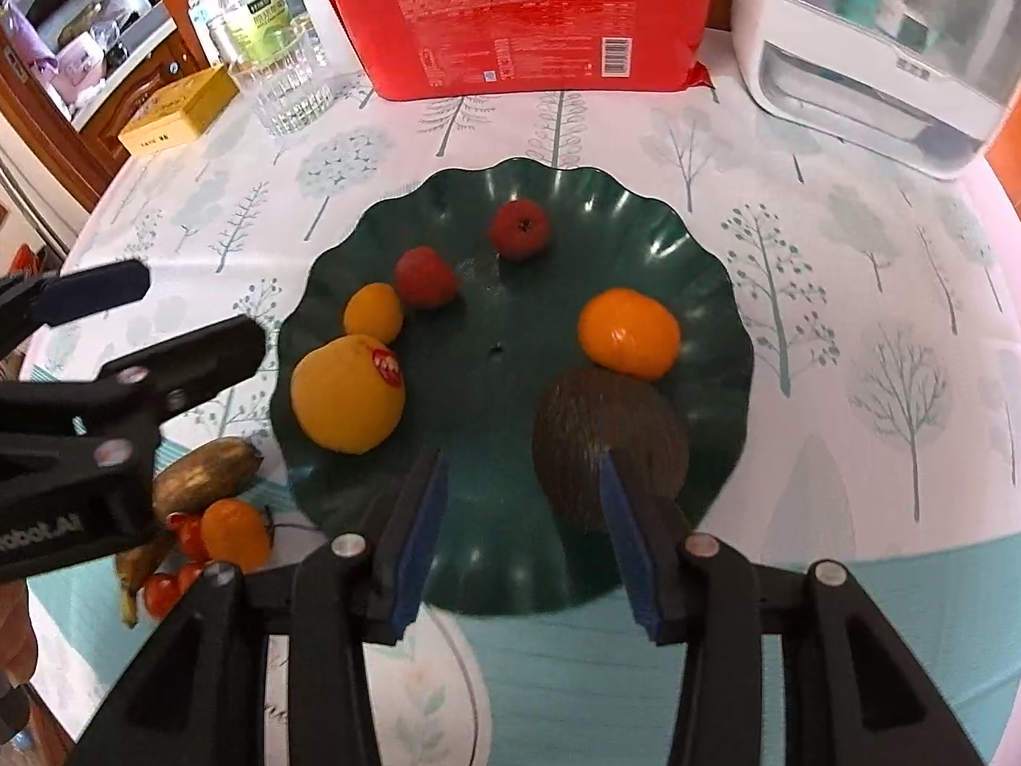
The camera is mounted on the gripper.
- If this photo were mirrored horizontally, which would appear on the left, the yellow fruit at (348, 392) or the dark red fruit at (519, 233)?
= the dark red fruit
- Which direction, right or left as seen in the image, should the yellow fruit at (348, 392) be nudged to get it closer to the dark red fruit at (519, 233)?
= right
